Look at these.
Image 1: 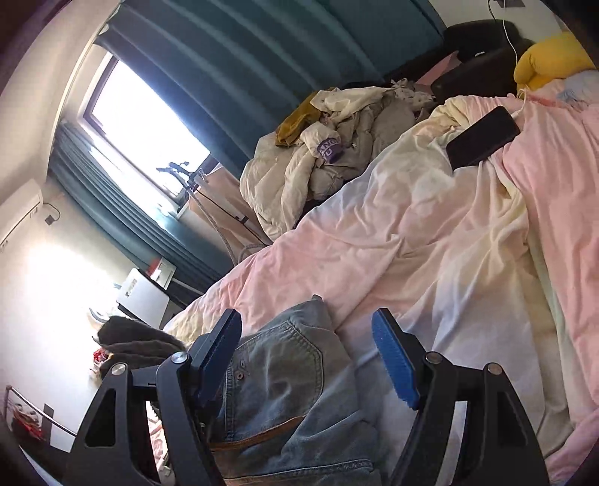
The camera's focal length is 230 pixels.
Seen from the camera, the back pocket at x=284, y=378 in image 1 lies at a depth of 251 mm.
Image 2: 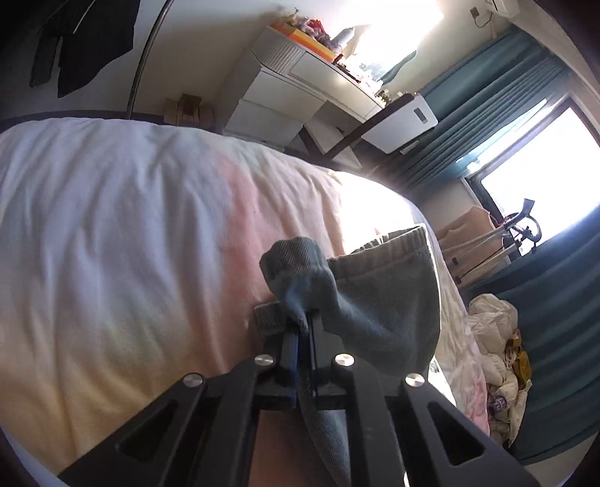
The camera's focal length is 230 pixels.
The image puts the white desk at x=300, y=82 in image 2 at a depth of 728 mm.
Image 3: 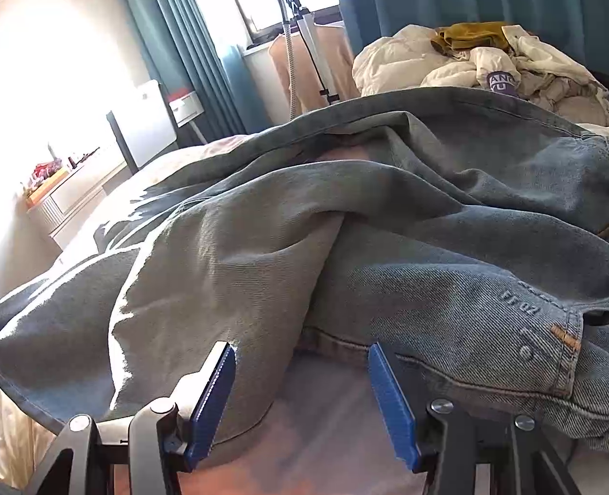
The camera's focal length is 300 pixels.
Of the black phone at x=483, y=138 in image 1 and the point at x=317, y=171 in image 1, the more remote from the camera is the point at x=317, y=171 in image 1.
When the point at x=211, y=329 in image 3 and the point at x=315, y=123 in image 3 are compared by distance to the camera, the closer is the point at x=211, y=329 in image 3.
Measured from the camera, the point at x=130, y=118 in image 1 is 1138 mm away.
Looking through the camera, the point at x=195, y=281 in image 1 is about 1863 mm away.
